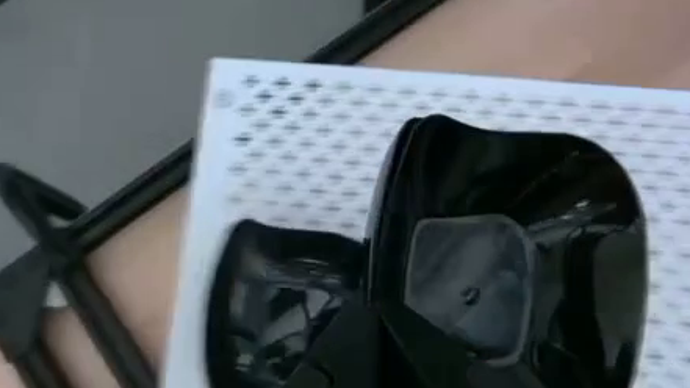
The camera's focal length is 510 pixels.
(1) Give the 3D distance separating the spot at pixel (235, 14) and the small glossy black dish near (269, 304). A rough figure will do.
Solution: 132 cm.
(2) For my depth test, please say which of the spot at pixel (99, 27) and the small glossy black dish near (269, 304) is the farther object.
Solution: The spot at pixel (99, 27).
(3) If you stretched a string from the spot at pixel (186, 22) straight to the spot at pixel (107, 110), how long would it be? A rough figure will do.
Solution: 32 cm.
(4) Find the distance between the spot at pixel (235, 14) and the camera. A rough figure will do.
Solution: 139 cm.
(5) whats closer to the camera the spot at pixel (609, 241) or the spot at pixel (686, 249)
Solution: The spot at pixel (609, 241).
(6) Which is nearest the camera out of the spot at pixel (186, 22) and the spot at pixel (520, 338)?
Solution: The spot at pixel (520, 338).
